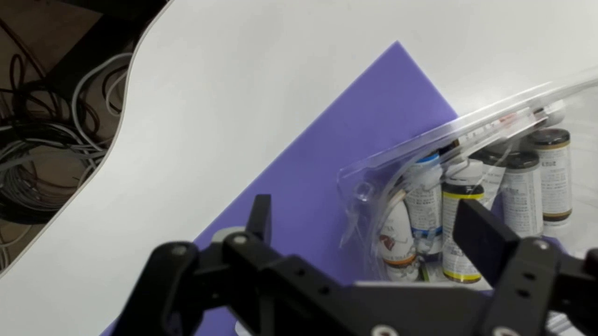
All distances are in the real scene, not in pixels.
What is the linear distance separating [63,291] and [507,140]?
0.324 m

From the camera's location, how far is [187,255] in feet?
0.341

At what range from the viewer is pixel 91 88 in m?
0.837

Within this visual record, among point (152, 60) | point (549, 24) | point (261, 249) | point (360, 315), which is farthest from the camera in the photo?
point (549, 24)

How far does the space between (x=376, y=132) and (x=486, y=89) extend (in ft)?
0.261

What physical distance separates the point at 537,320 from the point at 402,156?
0.169 metres

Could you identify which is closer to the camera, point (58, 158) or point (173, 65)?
point (173, 65)

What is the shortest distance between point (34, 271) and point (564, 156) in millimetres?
373

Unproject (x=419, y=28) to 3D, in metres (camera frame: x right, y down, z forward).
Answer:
(0.073, -0.088, 0.213)

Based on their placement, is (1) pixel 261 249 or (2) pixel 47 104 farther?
(2) pixel 47 104

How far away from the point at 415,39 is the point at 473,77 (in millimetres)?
49

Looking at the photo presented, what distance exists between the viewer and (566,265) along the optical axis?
11.2cm

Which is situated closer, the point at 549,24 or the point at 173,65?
the point at 173,65

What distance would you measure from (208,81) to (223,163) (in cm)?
5.2

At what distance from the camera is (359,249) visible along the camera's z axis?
0.846 ft

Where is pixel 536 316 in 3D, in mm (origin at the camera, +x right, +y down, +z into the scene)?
(52, 32, 75)

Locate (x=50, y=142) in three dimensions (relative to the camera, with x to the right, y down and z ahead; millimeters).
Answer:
(-628, -68, 859)

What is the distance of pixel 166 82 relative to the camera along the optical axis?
204mm

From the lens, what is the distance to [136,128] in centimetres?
21.0

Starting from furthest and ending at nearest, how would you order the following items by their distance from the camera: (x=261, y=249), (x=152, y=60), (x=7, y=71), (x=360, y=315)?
(x=7, y=71), (x=152, y=60), (x=261, y=249), (x=360, y=315)

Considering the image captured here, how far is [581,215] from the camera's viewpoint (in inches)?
10.15

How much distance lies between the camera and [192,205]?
229 mm

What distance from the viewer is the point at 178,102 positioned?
0.209 m
